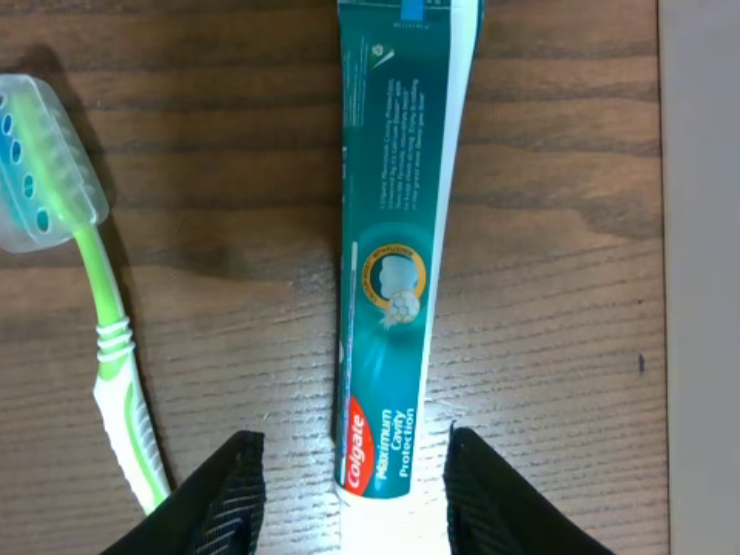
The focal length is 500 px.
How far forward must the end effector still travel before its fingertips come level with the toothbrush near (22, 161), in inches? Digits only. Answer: 1.5
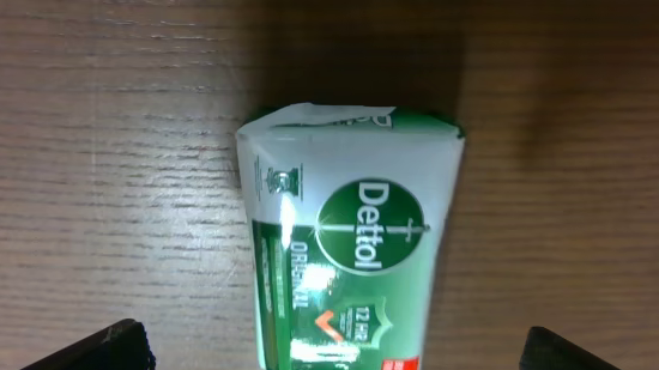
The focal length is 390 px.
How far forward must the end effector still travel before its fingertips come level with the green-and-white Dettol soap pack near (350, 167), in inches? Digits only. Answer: 0.7
